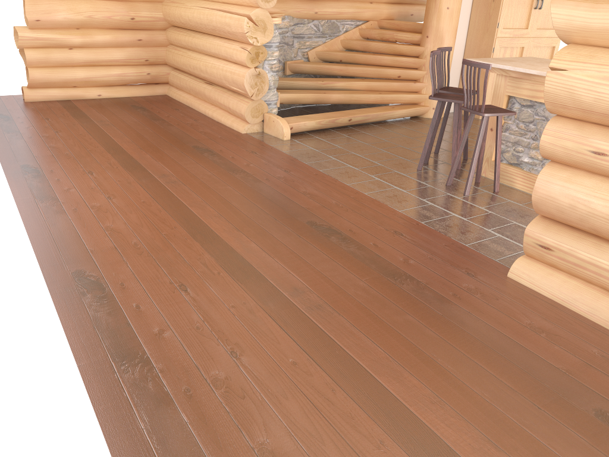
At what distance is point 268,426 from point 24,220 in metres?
3.07

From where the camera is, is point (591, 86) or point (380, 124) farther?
point (380, 124)

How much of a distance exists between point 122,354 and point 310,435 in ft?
3.79

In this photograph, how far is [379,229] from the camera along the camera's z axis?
459cm

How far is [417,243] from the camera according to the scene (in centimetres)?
437

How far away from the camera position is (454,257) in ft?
13.7

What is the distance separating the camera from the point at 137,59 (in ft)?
30.1

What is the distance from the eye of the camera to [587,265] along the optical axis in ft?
11.4

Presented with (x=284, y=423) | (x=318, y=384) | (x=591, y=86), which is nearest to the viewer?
(x=284, y=423)

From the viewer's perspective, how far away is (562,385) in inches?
111

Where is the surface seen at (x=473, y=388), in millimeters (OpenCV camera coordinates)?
(890, 840, 2773)

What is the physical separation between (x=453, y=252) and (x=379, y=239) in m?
0.60

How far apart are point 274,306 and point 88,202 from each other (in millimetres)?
2392

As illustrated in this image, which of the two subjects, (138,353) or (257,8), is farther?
(257,8)

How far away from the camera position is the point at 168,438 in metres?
2.37

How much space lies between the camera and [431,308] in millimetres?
3463

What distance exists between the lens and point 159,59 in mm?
9361

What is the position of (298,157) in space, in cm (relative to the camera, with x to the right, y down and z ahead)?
(-8, -86, 642)

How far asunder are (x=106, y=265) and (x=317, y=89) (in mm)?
5505

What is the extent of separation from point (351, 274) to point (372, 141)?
3827 millimetres

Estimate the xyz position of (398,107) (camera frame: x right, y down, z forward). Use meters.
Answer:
(1.53, -1.97, 8.60)

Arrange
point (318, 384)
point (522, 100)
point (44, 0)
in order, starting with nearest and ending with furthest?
1. point (318, 384)
2. point (522, 100)
3. point (44, 0)

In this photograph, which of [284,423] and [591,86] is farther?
[591,86]
